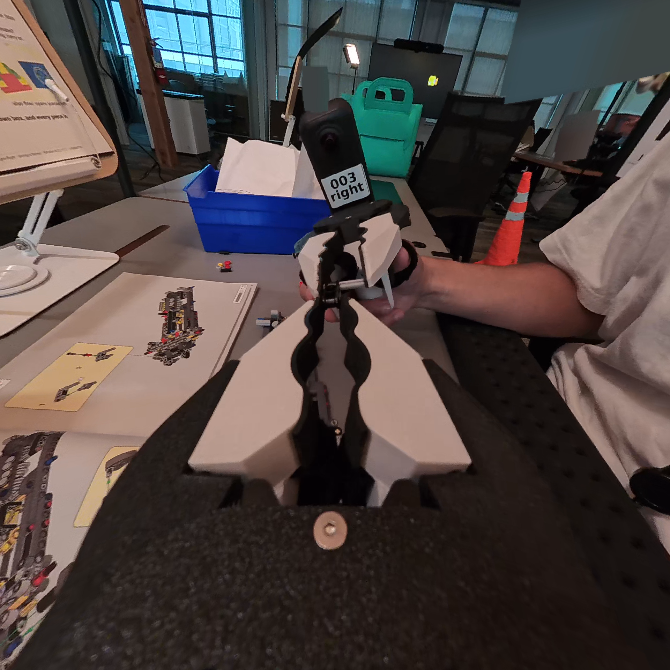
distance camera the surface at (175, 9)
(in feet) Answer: Roughly 15.6 ft.
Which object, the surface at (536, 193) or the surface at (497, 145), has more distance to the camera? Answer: The more distant is the surface at (536, 193).
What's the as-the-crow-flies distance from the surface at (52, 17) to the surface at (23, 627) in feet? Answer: Close to 20.0 ft.
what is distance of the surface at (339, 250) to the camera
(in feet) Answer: About 0.7 ft.
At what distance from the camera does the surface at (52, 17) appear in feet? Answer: Close to 11.1 ft.
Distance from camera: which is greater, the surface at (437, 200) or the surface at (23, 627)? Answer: The surface at (437, 200).
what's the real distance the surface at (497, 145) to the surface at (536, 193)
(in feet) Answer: Around 11.5 ft.
